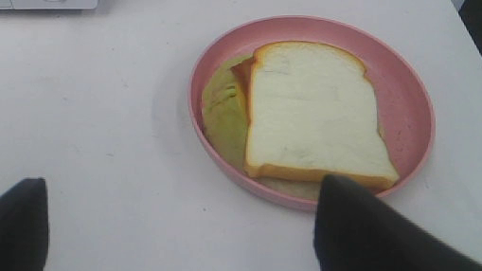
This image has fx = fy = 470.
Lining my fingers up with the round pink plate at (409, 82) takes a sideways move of 214 mm to the right.
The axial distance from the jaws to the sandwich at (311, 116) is 240 mm.
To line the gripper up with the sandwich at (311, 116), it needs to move 108 mm to the right.
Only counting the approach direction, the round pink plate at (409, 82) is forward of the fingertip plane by 300 mm.
